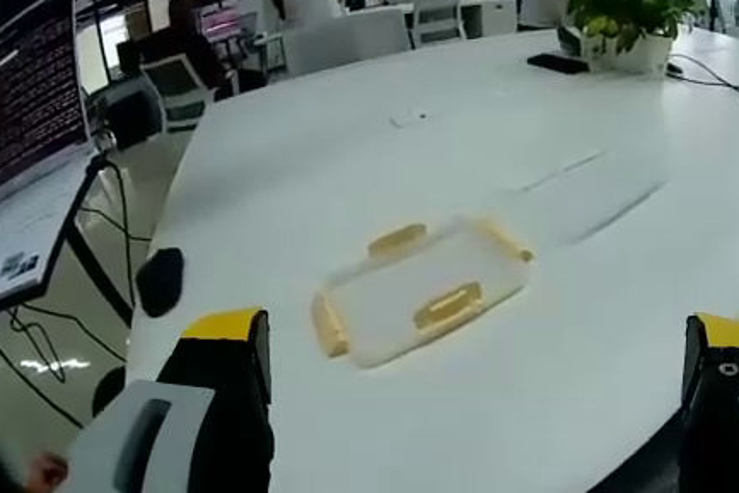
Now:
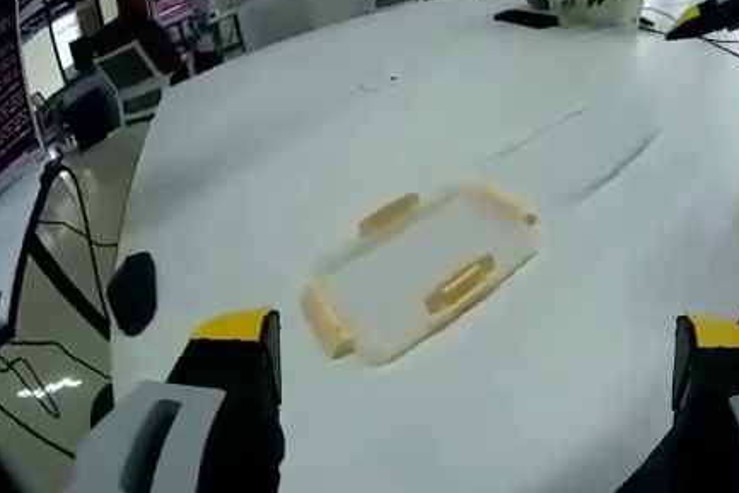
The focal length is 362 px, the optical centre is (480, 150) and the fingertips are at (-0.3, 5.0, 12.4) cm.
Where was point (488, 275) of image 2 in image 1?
[475, 301]
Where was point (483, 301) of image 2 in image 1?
[470, 323]
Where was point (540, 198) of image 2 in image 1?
[538, 237]
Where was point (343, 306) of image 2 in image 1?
[346, 314]
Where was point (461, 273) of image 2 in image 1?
[448, 296]
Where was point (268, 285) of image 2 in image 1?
[282, 290]
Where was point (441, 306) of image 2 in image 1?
[427, 323]
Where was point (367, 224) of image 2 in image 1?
[376, 246]
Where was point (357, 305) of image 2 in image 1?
[357, 314]
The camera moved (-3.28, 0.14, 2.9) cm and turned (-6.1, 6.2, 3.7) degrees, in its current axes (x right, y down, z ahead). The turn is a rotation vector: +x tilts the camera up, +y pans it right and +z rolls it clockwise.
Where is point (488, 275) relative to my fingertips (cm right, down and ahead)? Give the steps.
Match in image 1: (475, 301)
Lens distortion: small
With the camera's turn undone = (475, 301) rotated by (6.1, -6.2, -3.7) degrees = (445, 259)
Disparity in x = 445 - 488 = -43 px
Pixels from centre = 445 - 480 = -35 px
Depth = (focal length * move right - pixels from centre * move ahead) / disparity = (362 * (-3.28) - (-35) * 2.9) / (-43) = (-1187.36 - (-101.5)) / (-43) = -1085.86 / (-43) = 25.3 cm
Right of the camera: about 0.6 cm
Down from the camera: about 9.1 cm
From the fingertips = (right, down, depth) - fingertips = (0.6, 9.1, 25.3) - (-0.3, 5.0, 12.4) = (0.9, 4.1, 12.9) cm
Would the fingertips close on that exact spot? no
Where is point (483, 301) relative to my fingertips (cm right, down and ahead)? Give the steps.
Match in image 1: (470, 323)
Lens distortion: small
With the camera's turn undone = (470, 323) rotated by (6.1, -6.2, -3.7) degrees = (441, 280)
Disparity in x = 441 - 483 = -42 px
Pixels from centre = 441 - 480 = -39 px
Depth = (focal length * move right - pixels from centre * move ahead) / disparity = (362 * (-3.28) - (-39) * 2.9) / (-42) = (-1187.36 - (-113.1)) / (-42) = -1074.26 / (-42) = 25.6 cm
Right of the camera: about 0.2 cm
Down from the camera: about 11.4 cm
From the fingertips = (right, down, depth) - fingertips = (0.2, 11.4, 25.6) - (-0.3, 5.0, 12.4) = (0.5, 6.4, 13.2) cm
Would the fingertips close on that exact spot? no
